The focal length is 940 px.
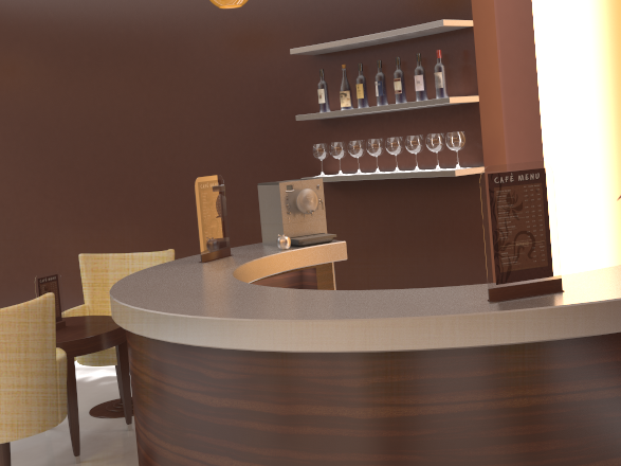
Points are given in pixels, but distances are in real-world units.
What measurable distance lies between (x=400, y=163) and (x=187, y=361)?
3.12 metres

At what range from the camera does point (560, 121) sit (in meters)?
6.02

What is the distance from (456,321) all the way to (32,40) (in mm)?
5837

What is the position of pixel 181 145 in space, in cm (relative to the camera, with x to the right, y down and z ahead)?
(-98, -67, 717)

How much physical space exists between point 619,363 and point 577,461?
0.32 meters

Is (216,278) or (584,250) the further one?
(584,250)

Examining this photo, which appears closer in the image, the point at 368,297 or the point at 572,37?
the point at 368,297

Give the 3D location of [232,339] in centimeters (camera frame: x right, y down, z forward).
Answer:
(-25, 33, 299)

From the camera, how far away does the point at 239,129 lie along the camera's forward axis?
6.90 m

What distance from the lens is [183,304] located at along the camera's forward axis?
3356 millimetres

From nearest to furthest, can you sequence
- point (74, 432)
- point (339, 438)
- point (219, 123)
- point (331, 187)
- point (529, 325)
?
point (529, 325), point (339, 438), point (74, 432), point (331, 187), point (219, 123)

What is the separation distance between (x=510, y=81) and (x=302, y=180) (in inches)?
92.3

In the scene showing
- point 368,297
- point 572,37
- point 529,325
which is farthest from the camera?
point 572,37

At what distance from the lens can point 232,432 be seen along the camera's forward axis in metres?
3.12

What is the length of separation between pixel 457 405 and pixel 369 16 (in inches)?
150

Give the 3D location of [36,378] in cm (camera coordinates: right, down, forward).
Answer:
(-131, 69, 458)

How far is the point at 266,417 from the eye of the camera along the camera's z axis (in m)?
3.02

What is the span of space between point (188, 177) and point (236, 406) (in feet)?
14.0

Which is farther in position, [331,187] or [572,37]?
[331,187]

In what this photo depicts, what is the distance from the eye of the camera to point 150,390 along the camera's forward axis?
350 cm

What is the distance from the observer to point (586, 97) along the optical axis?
19.0 feet

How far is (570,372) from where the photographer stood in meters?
2.78

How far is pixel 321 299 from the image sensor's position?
3.20 meters
